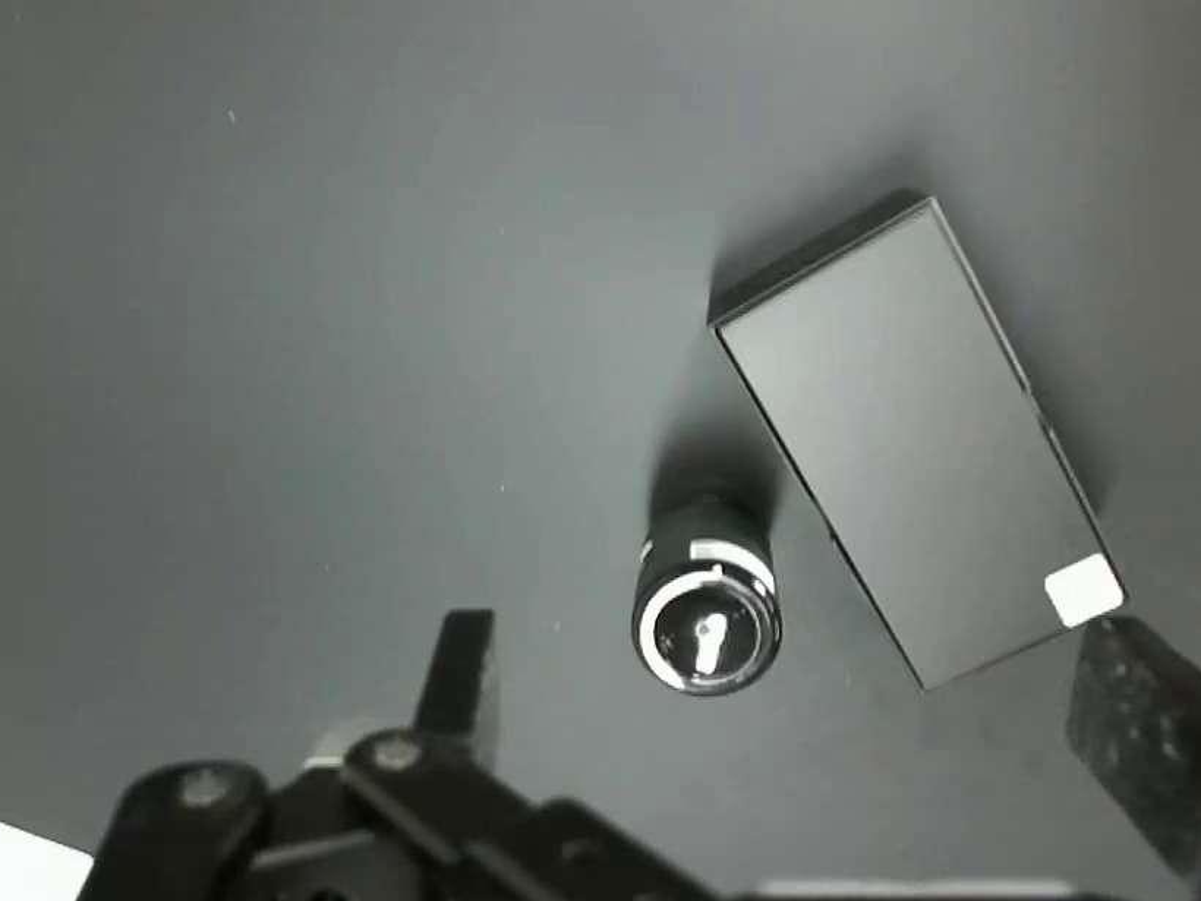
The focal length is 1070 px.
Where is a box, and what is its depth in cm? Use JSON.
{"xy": [917, 438], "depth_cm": 45.5}
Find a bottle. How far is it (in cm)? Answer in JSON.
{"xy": [706, 621], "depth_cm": 44.8}
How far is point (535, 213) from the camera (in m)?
0.513
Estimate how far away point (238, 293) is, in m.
0.544
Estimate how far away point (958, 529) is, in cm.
46.8
